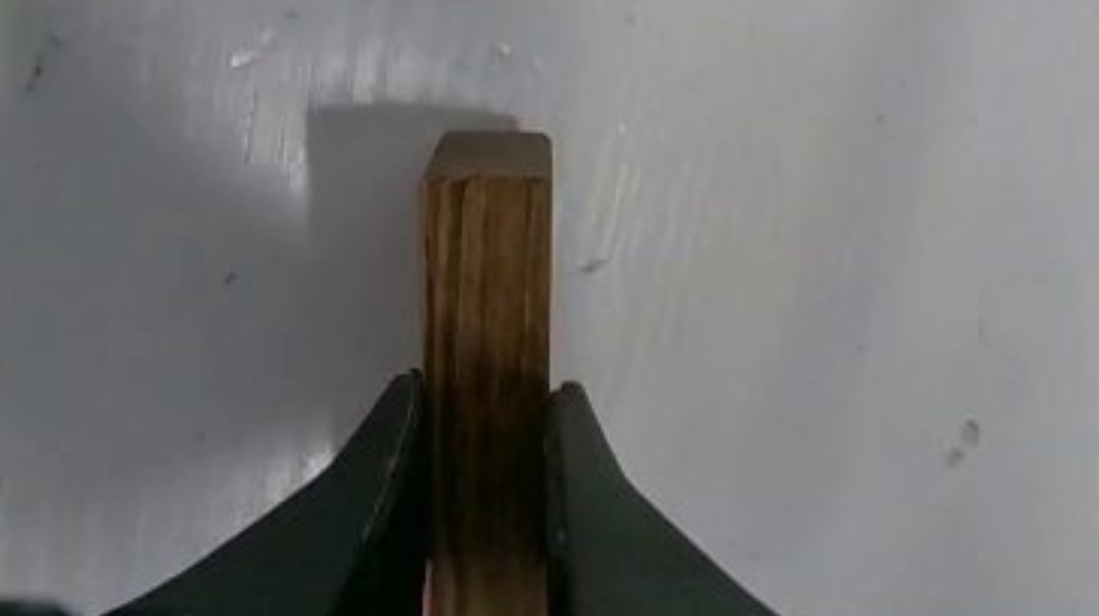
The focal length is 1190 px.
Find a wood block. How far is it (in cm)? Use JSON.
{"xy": [487, 185], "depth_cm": 13.0}
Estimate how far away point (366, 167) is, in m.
0.153
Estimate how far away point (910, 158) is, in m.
0.187
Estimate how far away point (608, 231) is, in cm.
16.9
